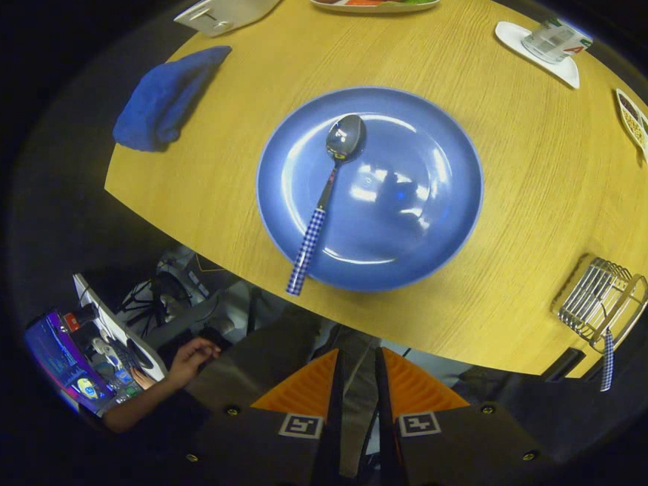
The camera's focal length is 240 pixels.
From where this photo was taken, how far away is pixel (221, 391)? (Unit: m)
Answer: Approximately 0.276 m
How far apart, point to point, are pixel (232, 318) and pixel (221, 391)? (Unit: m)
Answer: Approximately 1.037 m
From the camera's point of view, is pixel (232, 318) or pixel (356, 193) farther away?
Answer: Pixel (232, 318)
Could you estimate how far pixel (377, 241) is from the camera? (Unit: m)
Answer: Approximately 0.224 m
